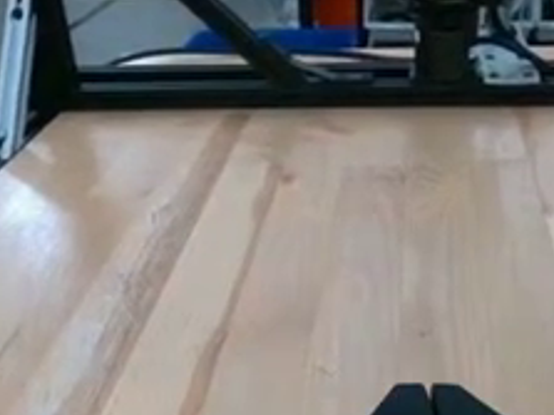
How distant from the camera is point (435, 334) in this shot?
42.1 cm

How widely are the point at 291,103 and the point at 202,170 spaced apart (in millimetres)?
147

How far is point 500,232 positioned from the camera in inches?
20.16

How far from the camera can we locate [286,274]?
0.486m

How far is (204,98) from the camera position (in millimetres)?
761

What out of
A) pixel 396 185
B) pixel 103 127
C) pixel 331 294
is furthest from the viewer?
pixel 103 127

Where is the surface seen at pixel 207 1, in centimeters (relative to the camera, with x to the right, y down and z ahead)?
(-5.8, -17.7, 72.1)

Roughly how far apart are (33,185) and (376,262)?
0.952 ft

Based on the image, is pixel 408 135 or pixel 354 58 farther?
pixel 354 58

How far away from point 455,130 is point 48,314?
1.214ft

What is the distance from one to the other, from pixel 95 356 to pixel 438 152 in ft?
1.073

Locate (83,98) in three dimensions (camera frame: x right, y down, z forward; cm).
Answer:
(-17.9, -10.1, 78.2)

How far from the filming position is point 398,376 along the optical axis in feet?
1.285

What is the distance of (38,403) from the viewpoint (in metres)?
0.397

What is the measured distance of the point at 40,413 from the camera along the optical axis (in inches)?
15.40

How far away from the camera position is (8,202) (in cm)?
61.1

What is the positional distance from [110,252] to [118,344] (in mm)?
104

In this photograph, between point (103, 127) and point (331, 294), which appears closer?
point (331, 294)

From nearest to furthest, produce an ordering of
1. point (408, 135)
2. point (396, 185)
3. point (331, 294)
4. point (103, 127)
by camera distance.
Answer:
point (331, 294)
point (396, 185)
point (408, 135)
point (103, 127)

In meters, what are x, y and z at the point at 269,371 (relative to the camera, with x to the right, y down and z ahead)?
(-0.003, 0.084, 0.405)

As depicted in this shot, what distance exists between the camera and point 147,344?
0.434 metres

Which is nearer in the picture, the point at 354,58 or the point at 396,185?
the point at 396,185

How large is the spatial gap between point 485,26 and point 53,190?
407 millimetres
